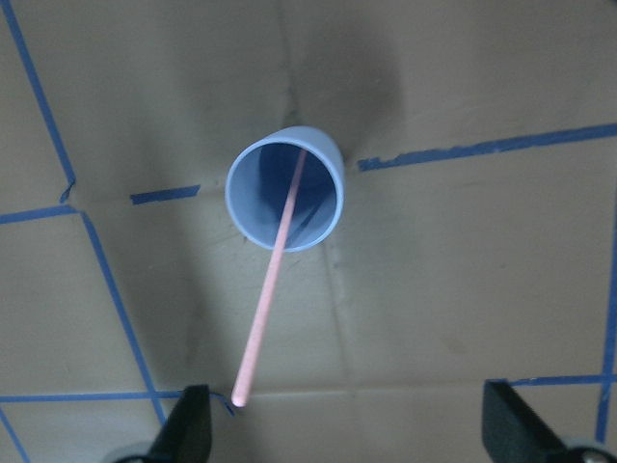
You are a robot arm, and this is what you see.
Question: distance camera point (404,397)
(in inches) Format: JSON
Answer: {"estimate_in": 18.5}

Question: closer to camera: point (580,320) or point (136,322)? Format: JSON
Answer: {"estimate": "point (580,320)"}

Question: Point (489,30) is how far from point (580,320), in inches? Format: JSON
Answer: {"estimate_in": 10.6}

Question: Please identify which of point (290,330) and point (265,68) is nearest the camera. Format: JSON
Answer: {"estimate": "point (265,68)"}

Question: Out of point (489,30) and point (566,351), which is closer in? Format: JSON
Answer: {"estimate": "point (489,30)"}

